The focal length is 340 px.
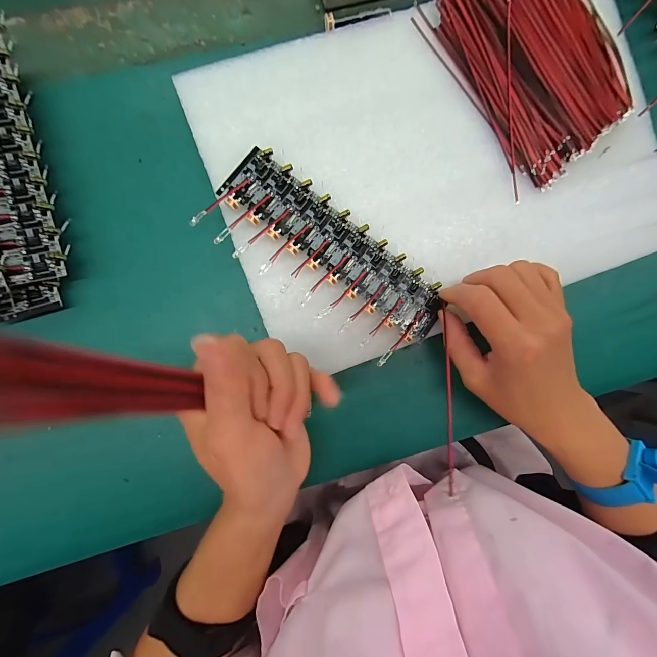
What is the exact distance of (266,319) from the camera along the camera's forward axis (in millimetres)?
224

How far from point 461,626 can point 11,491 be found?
29.3 centimetres

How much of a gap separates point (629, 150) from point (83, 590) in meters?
1.274

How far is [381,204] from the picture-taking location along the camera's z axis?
231mm

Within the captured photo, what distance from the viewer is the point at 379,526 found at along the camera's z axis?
18.8cm

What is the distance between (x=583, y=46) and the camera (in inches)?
9.06

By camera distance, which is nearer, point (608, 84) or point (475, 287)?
point (475, 287)

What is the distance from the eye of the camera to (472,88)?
234mm

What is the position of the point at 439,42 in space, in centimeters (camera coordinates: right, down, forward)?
(7.7, -19.7, 23.5)

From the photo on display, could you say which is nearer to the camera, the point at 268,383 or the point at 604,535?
the point at 268,383

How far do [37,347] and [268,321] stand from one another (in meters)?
0.130

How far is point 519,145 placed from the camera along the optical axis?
0.765ft

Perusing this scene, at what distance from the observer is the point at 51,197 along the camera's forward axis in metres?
0.214

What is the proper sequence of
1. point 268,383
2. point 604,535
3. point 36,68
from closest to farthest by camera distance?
point 268,383
point 604,535
point 36,68

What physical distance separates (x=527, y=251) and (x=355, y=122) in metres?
0.151

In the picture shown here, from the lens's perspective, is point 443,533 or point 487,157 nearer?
point 443,533

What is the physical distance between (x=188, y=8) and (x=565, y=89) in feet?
0.867

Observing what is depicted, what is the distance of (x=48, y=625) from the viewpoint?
76.5 cm

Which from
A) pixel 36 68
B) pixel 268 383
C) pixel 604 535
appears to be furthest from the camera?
pixel 36 68

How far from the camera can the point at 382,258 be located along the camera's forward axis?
227 mm

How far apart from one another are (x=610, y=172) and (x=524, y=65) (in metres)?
0.098

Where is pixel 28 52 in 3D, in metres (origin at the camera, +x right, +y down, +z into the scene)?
(-0.188, -0.173, 0.222)

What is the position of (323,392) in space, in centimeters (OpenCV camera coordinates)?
(-0.2, 3.4, 17.8)
